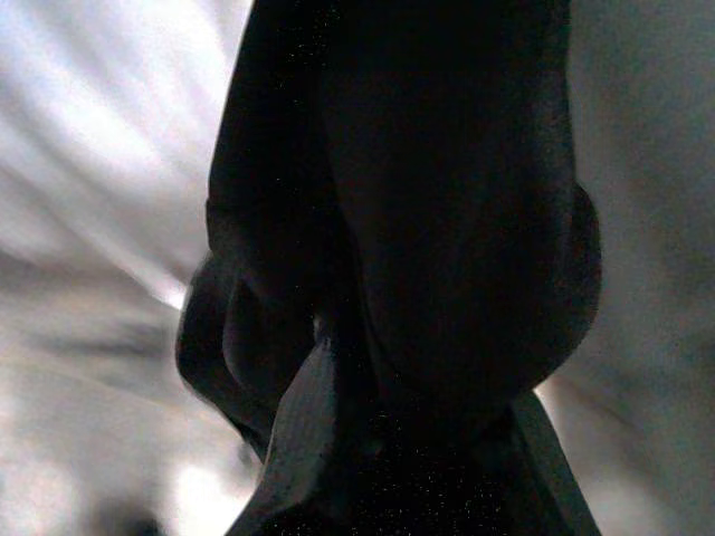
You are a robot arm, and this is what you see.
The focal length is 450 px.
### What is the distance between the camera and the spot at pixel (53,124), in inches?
The depth is 19 in.

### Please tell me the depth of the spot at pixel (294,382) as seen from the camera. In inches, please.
Somewhere near 3 in.

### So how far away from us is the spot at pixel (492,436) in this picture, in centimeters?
Maybe 6 cm.

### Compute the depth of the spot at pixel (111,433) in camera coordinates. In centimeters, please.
Its depth is about 69 cm.

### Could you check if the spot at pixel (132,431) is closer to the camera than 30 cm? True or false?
False

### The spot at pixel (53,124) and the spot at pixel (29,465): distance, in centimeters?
Around 53 cm, point to point.

